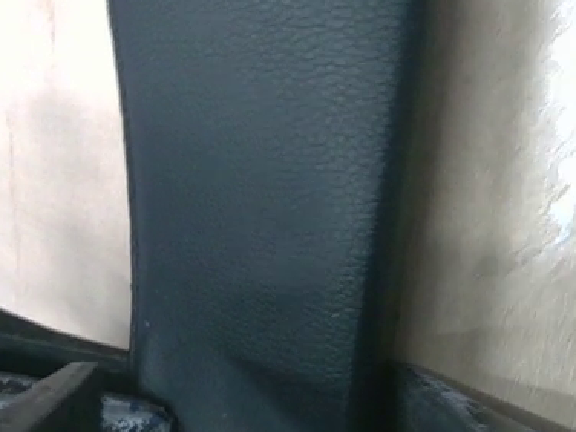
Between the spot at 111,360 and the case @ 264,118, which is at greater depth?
spot at 111,360
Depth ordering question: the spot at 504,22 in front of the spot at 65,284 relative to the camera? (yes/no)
yes
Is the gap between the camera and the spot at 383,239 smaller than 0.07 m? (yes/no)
no
